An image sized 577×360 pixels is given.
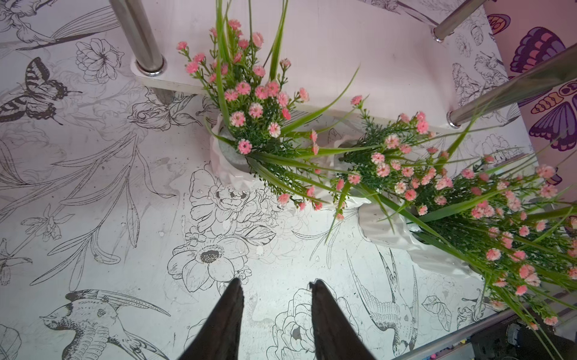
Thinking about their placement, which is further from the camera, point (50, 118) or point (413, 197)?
point (50, 118)

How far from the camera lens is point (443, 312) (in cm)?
33.9

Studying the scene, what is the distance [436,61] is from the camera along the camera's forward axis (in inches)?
14.39

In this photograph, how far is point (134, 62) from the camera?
22.1cm

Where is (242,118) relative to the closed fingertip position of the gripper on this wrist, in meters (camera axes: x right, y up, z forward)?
(-0.026, 0.088, 0.046)

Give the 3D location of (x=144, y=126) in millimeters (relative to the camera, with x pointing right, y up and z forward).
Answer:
(-181, 63, 273)

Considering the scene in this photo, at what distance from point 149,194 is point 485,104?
0.486 metres

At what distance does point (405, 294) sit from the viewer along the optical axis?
1.070 ft

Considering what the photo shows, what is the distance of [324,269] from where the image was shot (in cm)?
29.9

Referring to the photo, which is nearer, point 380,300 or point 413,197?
point 413,197

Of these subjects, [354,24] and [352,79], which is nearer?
[352,79]

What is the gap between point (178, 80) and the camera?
0.231 metres

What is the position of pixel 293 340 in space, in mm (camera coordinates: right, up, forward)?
(19, -205, 269)

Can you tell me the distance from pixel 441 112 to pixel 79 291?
54.9cm

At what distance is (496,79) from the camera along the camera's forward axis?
0.518m

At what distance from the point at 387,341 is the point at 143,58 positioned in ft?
1.529

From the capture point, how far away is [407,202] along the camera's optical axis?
203mm

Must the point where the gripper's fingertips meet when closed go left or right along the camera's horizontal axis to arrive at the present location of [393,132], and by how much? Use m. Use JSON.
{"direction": "right", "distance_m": 0.108}

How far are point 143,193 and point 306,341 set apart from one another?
0.923 ft

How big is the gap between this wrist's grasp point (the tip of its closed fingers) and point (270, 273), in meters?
0.198

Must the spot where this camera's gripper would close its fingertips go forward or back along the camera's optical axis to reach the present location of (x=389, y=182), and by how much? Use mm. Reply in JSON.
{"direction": "forward", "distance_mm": 86}

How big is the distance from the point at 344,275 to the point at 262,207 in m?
0.158

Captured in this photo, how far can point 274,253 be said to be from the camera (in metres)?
0.285

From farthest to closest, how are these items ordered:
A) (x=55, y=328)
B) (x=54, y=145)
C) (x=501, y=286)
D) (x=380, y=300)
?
(x=380, y=300) > (x=54, y=145) > (x=55, y=328) > (x=501, y=286)

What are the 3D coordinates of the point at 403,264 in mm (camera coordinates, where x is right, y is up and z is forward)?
(207, -138, 336)

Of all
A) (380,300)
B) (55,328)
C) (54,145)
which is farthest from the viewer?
(380,300)

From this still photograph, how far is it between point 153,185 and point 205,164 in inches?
2.71
